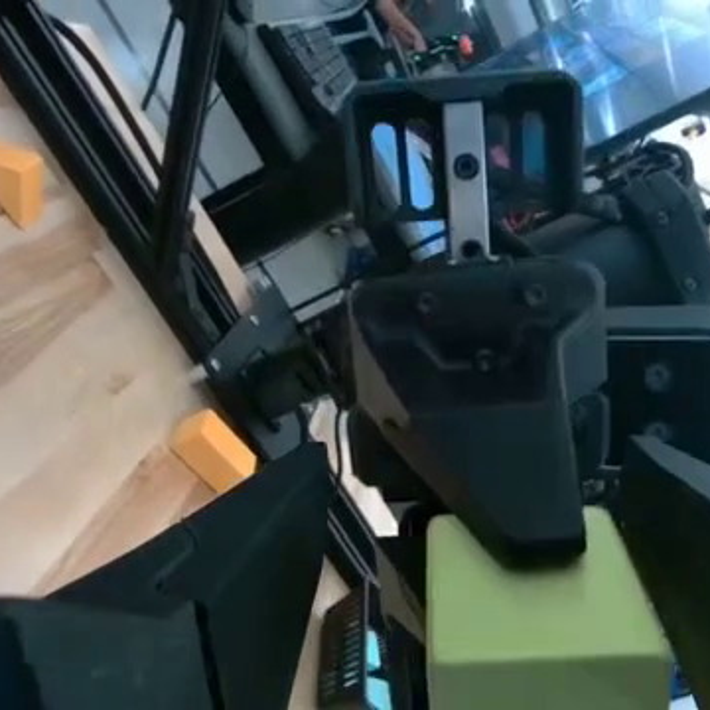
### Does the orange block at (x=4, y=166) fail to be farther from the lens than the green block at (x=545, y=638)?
no

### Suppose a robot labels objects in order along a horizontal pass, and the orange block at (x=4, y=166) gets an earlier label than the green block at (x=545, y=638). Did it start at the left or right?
left

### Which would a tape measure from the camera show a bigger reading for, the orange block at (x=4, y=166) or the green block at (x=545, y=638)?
the orange block

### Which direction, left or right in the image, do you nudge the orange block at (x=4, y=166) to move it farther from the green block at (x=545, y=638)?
left

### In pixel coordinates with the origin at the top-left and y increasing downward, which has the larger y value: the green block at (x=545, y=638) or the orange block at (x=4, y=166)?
the green block

